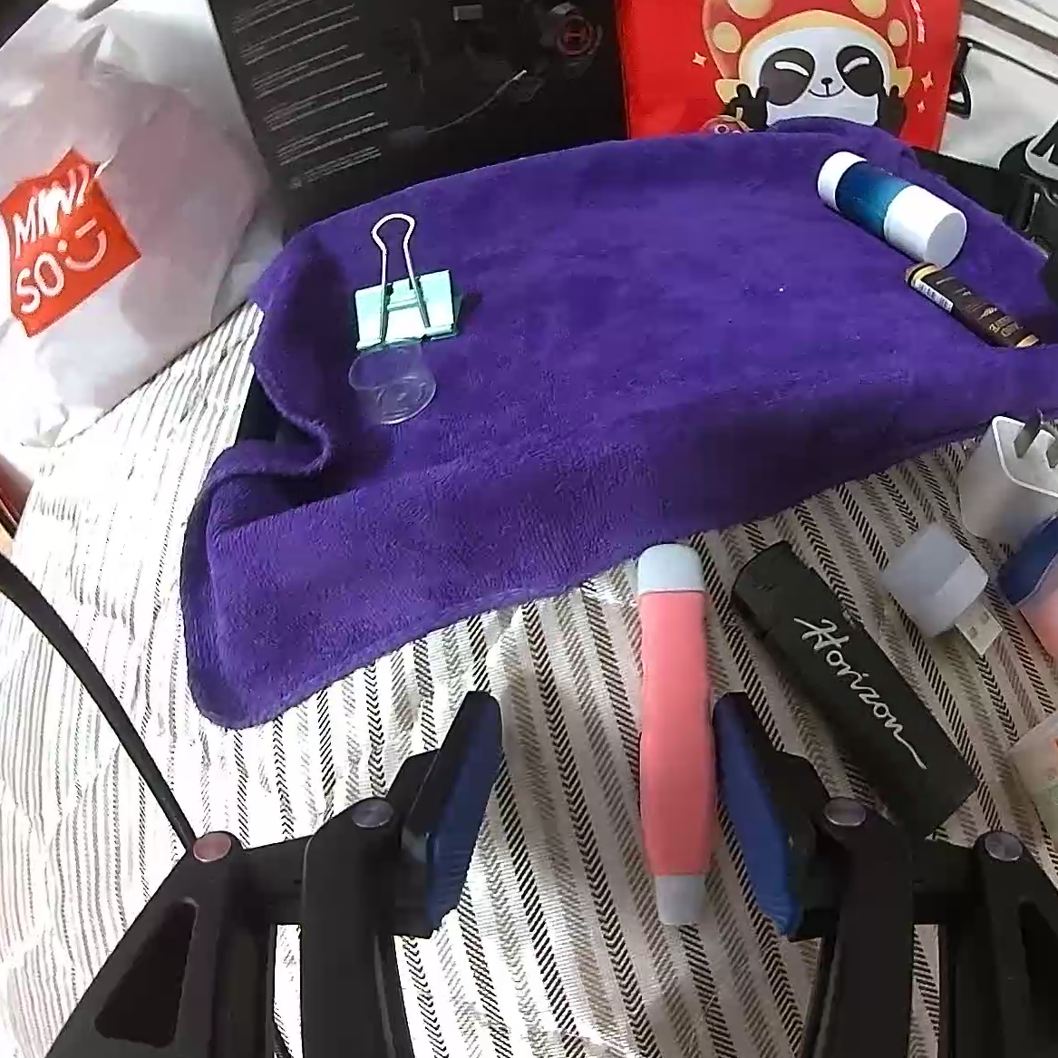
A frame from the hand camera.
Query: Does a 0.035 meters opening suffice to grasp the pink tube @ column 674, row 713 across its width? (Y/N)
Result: Y
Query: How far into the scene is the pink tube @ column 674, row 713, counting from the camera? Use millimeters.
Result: Roughly 114 millimeters
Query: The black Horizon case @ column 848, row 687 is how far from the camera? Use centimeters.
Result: Roughly 11.4 centimeters
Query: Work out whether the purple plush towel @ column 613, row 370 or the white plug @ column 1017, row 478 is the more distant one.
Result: The purple plush towel
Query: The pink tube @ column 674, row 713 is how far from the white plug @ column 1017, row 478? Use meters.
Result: Roughly 0.113 meters
